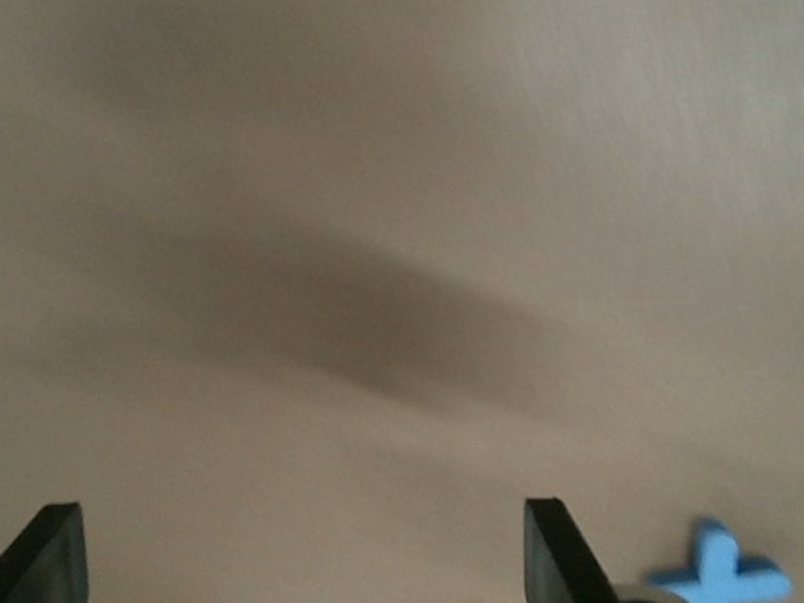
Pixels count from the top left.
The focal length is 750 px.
How far sideways must you move the gripper to be aligned with the blue cross-shaped letter? Roughly is fine. It comes to 120 millimetres right.
For the blue cross-shaped letter, give the up-or-down offset from the gripper's boresight in the wrist image. Roughly is fine. Estimate: 48 millimetres down.
I'd like the distance from the camera to the blue cross-shaped letter. Roughly is fine. It's roughly 220 millimetres from the lens.
